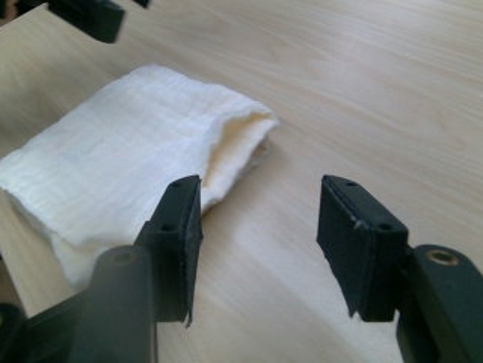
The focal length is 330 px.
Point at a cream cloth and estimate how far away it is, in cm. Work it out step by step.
Location: (165, 127)
Edge pixels: (40, 229), (234, 93)
Apparent size = sqrt((234 - 40)^2 + (229 - 93)^2) = 237 px
Physical size: about 14.3 cm
Depth = focal length * physical size / apparent size = 330 * 14.3 / 237 = 19.9 cm
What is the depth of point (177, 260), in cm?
7.4
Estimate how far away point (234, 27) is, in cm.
30.5
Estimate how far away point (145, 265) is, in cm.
6.7
